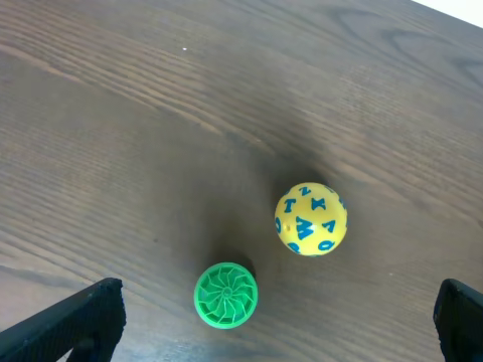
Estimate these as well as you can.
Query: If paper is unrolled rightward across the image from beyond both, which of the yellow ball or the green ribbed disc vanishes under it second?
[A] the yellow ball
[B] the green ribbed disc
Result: [A]
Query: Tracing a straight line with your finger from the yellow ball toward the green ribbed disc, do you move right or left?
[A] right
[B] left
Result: [B]
